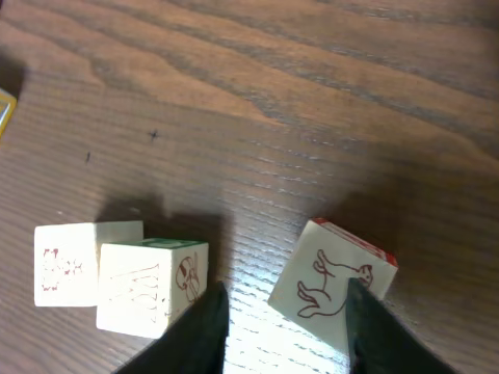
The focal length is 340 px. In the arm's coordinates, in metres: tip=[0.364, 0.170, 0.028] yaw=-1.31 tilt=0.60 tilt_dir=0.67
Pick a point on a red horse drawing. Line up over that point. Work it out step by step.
Red horse drawing: at (327, 281)
Where the gripper would land: (291, 299)
Gap right in the picture ≈ 0.012 m
Gap up in the picture ≈ 0.006 m
Picture right, in the arm's axes = (cos(yaw), sin(yaw)) = (cos(-1.31), sin(-1.31)) = (0.258, -0.966)
Picture up, in the arm's axes = (-sin(yaw), cos(yaw)) = (0.966, 0.258)
Move = gap right × picture right + gap up × picture up = 0.012 × (0.258, -0.966) + 0.006 × (0.966, 0.258) = (0.009, -0.010) m
Target = tip + move = (0.364, 0.170) + (0.009, -0.010) = (0.373, 0.160) m
Distance to move = √(0.009² + (-0.010)²) = 0.013 m
Lined up before moving (within 0.02 m)? 0.013 < 0.02, so yes
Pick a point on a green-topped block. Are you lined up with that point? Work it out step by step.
Green-topped block: at (151, 286)
Where the gripper would land: (291, 299)
Gap right in the picture ≈ -0.048 m
Gap up in the picture ≈ 0.001 m
Picture right, in the arm's axes = (cos(yaw), sin(yaw)) = (cos(-1.31), sin(-1.31)) = (0.258, -0.966)
Picture up, in the arm's axes = (-sin(yaw), cos(yaw)) = (0.966, 0.258)
Move = gap right × picture right + gap up × picture up = -0.048 × (0.258, -0.966) + 0.001 × (0.966, 0.258) = (-0.011, 0.047) m
Target = tip + move = (0.364, 0.170) + (-0.011, 0.047) = (0.353, 0.217) m
Distance to move = √((-0.011)² + 0.047²) = 0.048 m
Lined up (within 0.02 m)? 0.048 ≥ 0.02, so no
